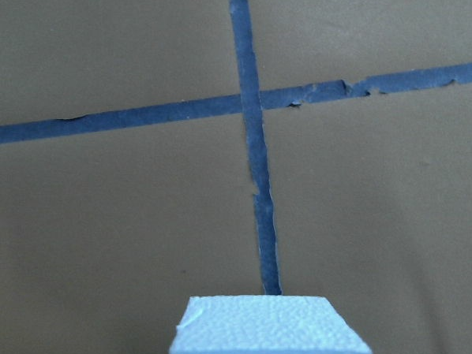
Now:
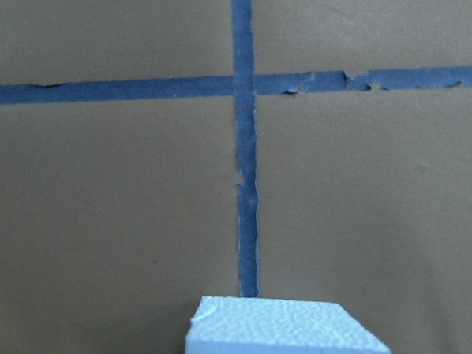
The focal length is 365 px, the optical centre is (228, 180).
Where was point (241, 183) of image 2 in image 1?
[257, 192]
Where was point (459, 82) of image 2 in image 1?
[453, 80]
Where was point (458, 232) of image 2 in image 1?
[464, 221]
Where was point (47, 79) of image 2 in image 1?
[71, 112]
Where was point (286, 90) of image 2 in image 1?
[290, 103]
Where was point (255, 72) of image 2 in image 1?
[260, 89]
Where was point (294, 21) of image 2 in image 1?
[292, 38]
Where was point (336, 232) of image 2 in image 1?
[349, 230]
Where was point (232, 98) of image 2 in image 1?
[241, 114]
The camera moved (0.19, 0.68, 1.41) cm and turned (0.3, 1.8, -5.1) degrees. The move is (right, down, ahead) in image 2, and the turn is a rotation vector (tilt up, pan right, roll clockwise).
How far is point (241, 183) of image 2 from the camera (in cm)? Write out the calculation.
Same point in image 1: (257, 192)
Lens distortion: small
Without the rotation = (257, 192) rotated by (-0.3, -1.8, 5.1) degrees = (244, 196)
Shift in y = 196 - 183 = 13 px
Pixels from centre = 196 - 180 = 16 px
Depth = (focal length * move down - pixels from centre * move ahead) / shift = (365 * 0.68 - 16 * 1.41) / 13 = (248.2 - 22.56) / 13 = 225.64 / 13 = 17.4 cm
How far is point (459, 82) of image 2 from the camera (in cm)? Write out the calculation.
Same point in image 1: (453, 80)
Lens distortion: small
Without the rotation = (453, 80) rotated by (-0.3, -1.8, 5.1) degrees = (445, 103)
Shift in y = 103 - 82 = 21 px
Pixels from centre = 103 - 180 = -77 px
Depth = (focal length * move down - pixels from centre * move ahead) / shift = (365 * 0.68 - (-77) * 1.41) / 21 = (248.2 - (-108.57)) / 21 = 356.77 / 21 = 17.0 cm
